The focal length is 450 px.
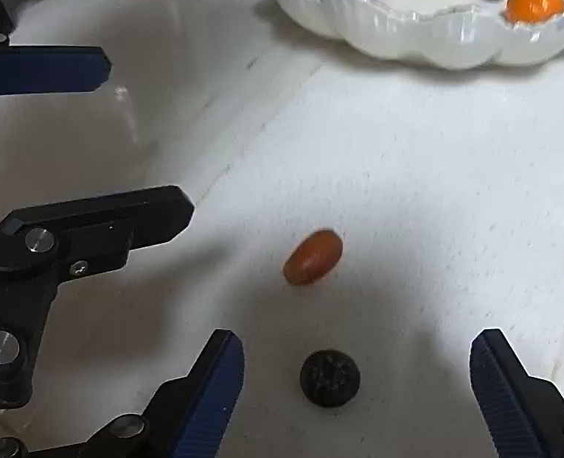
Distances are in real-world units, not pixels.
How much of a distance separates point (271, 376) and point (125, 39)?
339 mm

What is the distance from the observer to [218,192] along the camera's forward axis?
24.1 cm

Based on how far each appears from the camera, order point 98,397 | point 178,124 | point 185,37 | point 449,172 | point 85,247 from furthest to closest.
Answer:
point 185,37 → point 178,124 → point 449,172 → point 98,397 → point 85,247

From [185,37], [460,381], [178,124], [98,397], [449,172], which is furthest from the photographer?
[185,37]

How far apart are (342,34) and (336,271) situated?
5.74 inches

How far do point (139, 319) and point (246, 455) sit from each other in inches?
3.16

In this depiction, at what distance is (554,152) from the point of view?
219 millimetres

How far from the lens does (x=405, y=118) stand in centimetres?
25.2

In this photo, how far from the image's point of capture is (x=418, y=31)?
0.712 ft

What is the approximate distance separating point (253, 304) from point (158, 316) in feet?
0.15

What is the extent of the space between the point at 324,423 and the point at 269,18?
1.031ft

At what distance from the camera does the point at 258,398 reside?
172 millimetres

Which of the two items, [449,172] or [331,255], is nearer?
[331,255]

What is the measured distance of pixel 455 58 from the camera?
232mm

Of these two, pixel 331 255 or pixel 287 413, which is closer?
pixel 287 413

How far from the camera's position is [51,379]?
190 millimetres

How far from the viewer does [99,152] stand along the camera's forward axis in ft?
0.93

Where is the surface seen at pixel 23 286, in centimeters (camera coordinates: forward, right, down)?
(8.6, -5.6, 1.2)

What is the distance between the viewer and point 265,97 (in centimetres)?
28.4

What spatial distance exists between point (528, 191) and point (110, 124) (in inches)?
10.56

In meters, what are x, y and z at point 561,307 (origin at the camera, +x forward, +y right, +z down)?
(0.167, 0.119, 0.035)

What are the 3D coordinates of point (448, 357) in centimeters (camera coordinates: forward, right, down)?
(16.7, 6.5, 5.2)

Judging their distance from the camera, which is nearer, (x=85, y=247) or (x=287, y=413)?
(x=85, y=247)
